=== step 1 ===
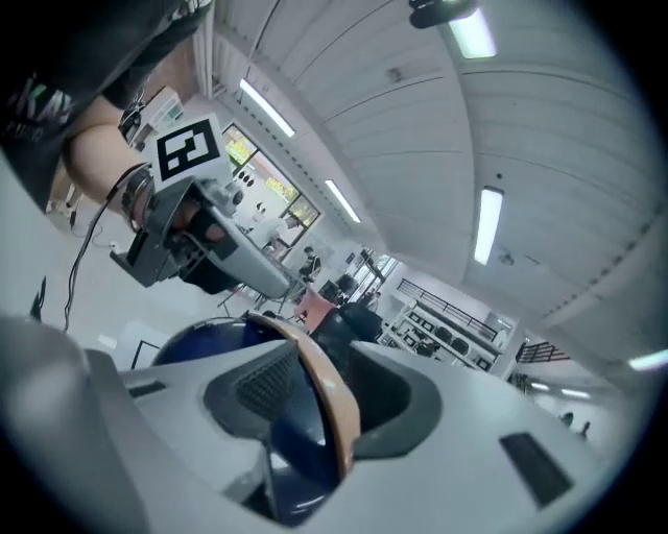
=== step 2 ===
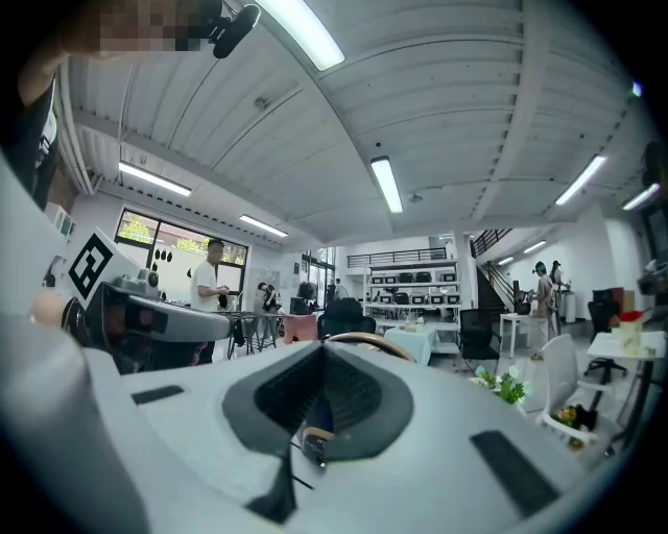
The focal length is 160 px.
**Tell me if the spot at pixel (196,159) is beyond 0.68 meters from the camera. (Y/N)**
Y

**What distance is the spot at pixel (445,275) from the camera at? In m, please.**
Somewhere near 2.60 meters.

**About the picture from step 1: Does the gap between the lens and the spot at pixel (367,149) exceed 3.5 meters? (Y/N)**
N

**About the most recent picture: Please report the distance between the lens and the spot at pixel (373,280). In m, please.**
3.34 meters from the camera.

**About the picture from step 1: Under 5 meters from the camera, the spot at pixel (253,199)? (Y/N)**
Y

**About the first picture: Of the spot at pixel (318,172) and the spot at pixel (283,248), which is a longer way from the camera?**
The spot at pixel (283,248) is further.

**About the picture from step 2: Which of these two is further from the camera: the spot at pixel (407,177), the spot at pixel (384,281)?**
The spot at pixel (384,281) is the farther one.

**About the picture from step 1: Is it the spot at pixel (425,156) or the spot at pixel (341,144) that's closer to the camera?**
The spot at pixel (425,156) is in front.

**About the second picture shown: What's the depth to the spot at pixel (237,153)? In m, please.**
Estimated at 1.62 meters.

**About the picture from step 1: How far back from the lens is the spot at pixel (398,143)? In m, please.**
About 1.47 meters from the camera.

